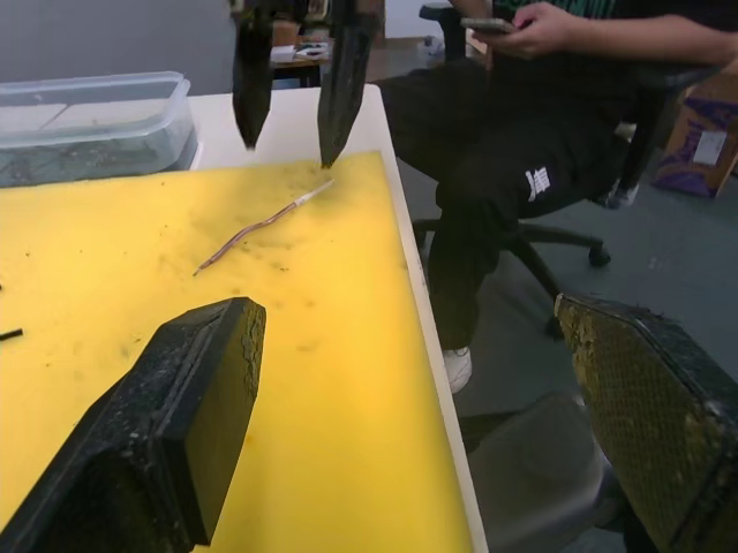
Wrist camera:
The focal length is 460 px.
<question>is point (524, 97) more distant from the lens than point (507, 207)
Answer yes or no.</question>
<answer>Yes</answer>
<question>Tell me how far it is between point (507, 207) and point (524, 97). Measure in centimetres.</question>
<answer>29.5 cm</answer>
<question>I'd like the distance from the camera to point (487, 239). Measure in centimetres.</question>
<answer>83.3 cm</answer>
<question>the depth at point (155, 239)? Measure in centimetres.</question>
<answer>29.9 cm</answer>
<question>distance from camera to point (99, 165)? Measure in centimetres.</question>
<answer>36.8 cm</answer>
<question>From this vantage point, how far off is point (226, 394)? Measure in centimetres.</question>
<answer>7.2 cm</answer>
